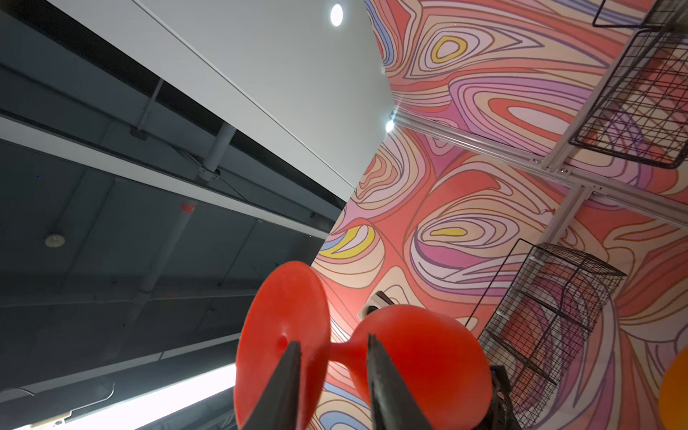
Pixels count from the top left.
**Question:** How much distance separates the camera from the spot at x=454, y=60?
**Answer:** ~55.4 cm

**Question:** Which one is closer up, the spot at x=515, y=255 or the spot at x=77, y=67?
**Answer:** The spot at x=515, y=255

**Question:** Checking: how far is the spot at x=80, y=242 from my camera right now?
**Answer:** ~192.9 cm

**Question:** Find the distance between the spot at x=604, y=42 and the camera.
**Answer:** ~36.2 cm

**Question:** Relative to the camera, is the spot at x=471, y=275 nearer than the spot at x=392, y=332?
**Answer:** No

